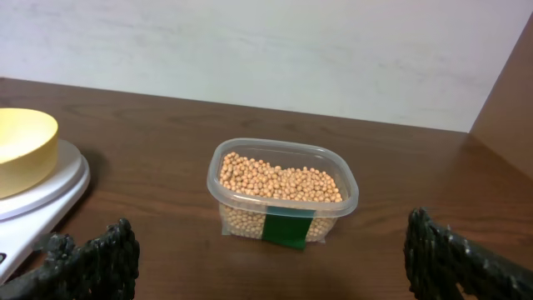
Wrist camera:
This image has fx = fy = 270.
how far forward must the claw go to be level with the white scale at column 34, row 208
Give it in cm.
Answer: 14.1 centimeters
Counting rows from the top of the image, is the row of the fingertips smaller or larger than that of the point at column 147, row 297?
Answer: Smaller
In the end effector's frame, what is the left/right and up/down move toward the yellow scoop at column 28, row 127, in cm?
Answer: Left by 26.5 centimeters / down by 3.2 centimeters
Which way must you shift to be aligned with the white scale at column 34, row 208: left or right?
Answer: Left
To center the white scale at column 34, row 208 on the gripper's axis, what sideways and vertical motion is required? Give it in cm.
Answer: Left by 22.6 centimeters / down by 9.2 centimeters
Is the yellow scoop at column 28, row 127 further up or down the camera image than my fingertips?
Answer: Up
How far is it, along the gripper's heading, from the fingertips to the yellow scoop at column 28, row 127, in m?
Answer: 0.209 meters
